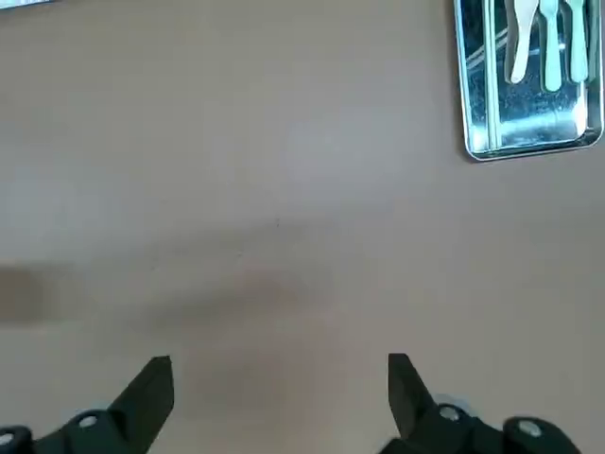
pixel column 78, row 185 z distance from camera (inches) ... 22.1
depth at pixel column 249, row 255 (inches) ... 22.6
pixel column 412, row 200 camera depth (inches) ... 22.2
